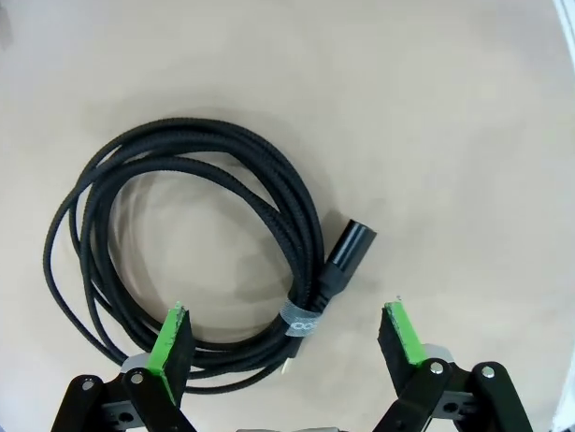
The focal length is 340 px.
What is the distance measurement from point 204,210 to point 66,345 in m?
0.151

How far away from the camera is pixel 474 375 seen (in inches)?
3.52

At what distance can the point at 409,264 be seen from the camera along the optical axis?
0.161 m

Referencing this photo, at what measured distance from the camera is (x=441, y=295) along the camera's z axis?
0.165 meters

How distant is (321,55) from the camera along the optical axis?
14.1 cm

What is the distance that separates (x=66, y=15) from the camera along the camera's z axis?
0.453 feet

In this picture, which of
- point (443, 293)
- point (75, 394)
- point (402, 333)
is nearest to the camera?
point (75, 394)

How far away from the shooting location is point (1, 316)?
191 millimetres

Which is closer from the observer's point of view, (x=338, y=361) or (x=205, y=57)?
(x=205, y=57)

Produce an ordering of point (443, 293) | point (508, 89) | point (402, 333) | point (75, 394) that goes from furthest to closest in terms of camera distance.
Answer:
point (443, 293)
point (508, 89)
point (402, 333)
point (75, 394)

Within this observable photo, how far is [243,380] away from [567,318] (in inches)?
8.62

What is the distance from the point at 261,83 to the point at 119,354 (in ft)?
0.525

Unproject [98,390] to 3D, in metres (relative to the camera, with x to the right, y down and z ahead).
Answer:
(-0.059, 0.054, 0.084)

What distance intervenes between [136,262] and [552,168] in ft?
0.769

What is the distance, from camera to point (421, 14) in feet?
0.434

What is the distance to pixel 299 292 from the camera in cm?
14.6

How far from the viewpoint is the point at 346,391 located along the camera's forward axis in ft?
0.599

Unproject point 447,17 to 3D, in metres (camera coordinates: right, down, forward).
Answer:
(0.077, -0.097, 0.131)

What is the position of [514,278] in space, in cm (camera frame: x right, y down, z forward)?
(12.9, 3.4, 16.0)

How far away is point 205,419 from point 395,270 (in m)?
0.159

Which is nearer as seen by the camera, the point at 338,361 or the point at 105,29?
the point at 105,29

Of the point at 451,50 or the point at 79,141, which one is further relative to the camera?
the point at 79,141

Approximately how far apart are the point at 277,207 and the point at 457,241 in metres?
0.093
